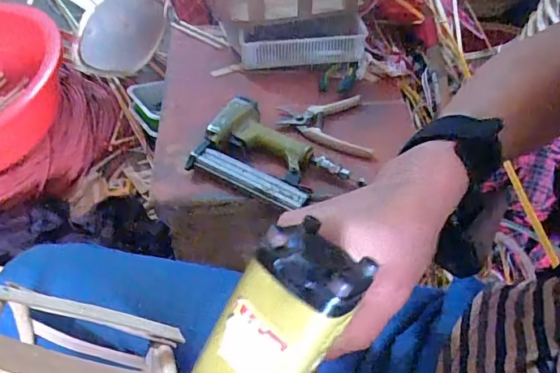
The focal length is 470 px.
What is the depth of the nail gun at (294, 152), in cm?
72.1
